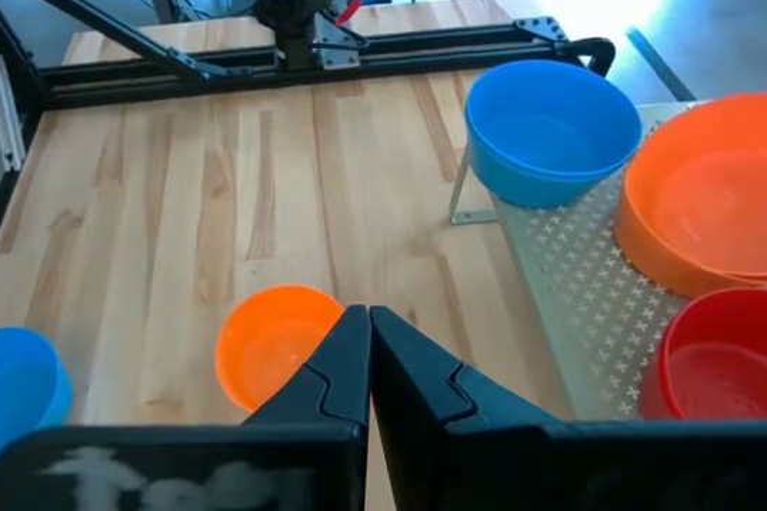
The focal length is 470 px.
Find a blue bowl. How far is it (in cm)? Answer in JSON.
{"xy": [553, 120], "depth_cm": 37.1}
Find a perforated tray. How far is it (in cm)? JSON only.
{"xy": [607, 310], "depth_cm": 30.1}
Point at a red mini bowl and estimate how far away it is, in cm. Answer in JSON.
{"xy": [717, 377], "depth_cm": 26.3}
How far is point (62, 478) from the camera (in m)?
0.034
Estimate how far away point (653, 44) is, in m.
2.189
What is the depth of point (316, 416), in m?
0.060
